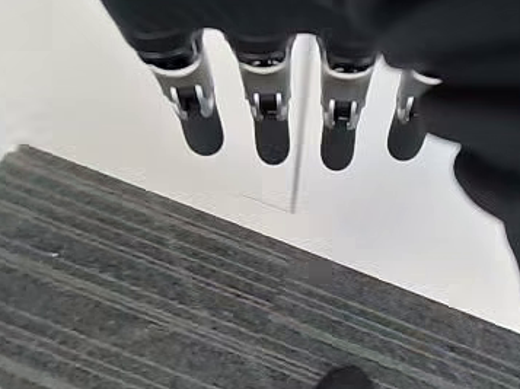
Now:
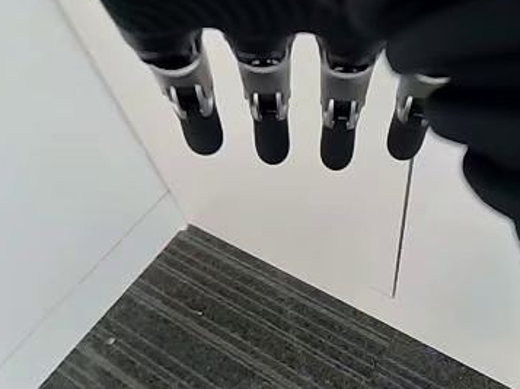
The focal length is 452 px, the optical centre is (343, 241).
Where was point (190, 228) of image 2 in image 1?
[22, 148]
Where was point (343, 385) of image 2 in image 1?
[244, 314]
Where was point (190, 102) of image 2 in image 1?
on the gripper
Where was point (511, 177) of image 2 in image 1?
on the gripper
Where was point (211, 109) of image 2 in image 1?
on the gripper
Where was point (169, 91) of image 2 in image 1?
on the gripper
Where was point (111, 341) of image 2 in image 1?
out of view
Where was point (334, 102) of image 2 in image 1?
on the gripper
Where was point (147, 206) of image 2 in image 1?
out of view
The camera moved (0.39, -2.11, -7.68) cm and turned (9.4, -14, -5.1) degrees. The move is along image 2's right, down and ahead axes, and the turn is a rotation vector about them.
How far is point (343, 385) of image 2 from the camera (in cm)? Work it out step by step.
Match in image 1: (244, 314)
Lens distortion: small
With the camera's turn undone = (244, 314) rotated by (-9.4, 14, 5.1) degrees = (345, 386)
Parallax in x = 345 - 343 = 2 px, too small to triangulate
Estimated depth: about 65.0 cm
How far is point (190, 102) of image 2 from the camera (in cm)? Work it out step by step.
Match in image 1: it moves with the camera, so can't triangulate
Estimated depth: about 14.9 cm
